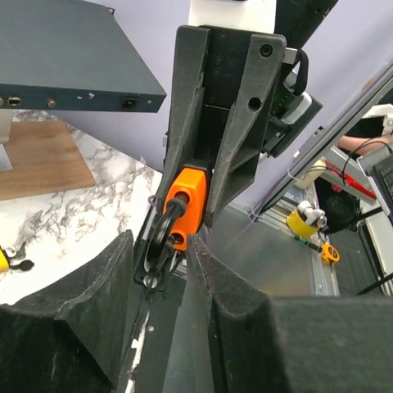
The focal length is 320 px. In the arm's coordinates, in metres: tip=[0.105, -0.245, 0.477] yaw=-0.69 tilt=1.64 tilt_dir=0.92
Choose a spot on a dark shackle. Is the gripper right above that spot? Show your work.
Dark shackle: at (162, 233)
Going straight down, the gripper lands at: (159, 240)
Error right in the picture ≈ 0.001 m
Error up in the picture ≈ 0.003 m
Picture right, in the arm's axes = (cos(yaw), sin(yaw)) = (cos(-0.69), sin(-0.69)) = (0.771, -0.637)
Picture up, in the arm's axes = (-sin(yaw), cos(yaw)) = (0.637, 0.771)
Move = error right × picture right + error up × picture up = 0.001 × (0.771, -0.637) + 0.003 × (0.637, 0.771) = (0.003, 0.002) m
Target = tip + move = (0.105, -0.245) + (0.003, 0.002) = (0.108, -0.243) m
Distance to move = √(0.003² + 0.002²) = 0.004 m
Lined up (within 0.02 m)? 0.004 < 0.02, so yes
